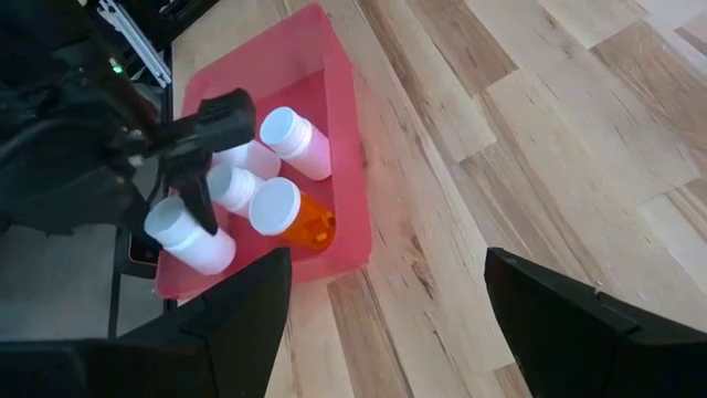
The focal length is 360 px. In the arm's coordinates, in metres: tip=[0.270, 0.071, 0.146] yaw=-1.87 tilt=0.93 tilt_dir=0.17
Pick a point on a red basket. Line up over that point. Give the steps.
Red basket: pixel (291, 65)
Spot straight below the gripper: (504, 317)
Offset right in the image ≈ -0.174 m
Offset up in the image ≈ 0.275 m
Image right, in the arm's axes = (cos(yaw), sin(yaw)) = (cos(-1.87), sin(-1.87)) = (-0.295, -0.956)
Image up, in the arm's axes = (-sin(yaw), cos(yaw)) = (0.956, -0.295)
Move = offset right × image right + offset up × image up = -0.174 × (-0.295, -0.956) + 0.275 × (0.956, -0.295) = (0.314, 0.085) m
Target = tip + move = (0.270, 0.071) + (0.314, 0.085) = (0.584, 0.156) m
Distance to move = √(0.314² + 0.085²) = 0.325 m
Already lined up (within 0.02 m)? 0.325 ≥ 0.02, so no
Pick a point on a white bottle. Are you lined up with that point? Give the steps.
White bottle: pixel (291, 136)
Spot straight below the gripper: (504, 317)
Offset right in the image ≈ -0.127 m
Offset up in the image ≈ 0.141 m
Image right, in the arm's axes = (cos(yaw), sin(yaw)) = (cos(-1.87), sin(-1.87)) = (-0.295, -0.956)
Image up, in the arm's axes = (-sin(yaw), cos(yaw)) = (0.956, -0.295)
Move = offset right × image right + offset up × image up = -0.127 × (-0.295, -0.956) + 0.141 × (0.956, -0.295) = (0.172, 0.080) m
Target = tip + move = (0.270, 0.071) + (0.172, 0.080) = (0.442, 0.151) m
Distance to move = √(0.172² + 0.080²) = 0.190 m
Lined up (within 0.02 m)? 0.190 ≥ 0.02, so no
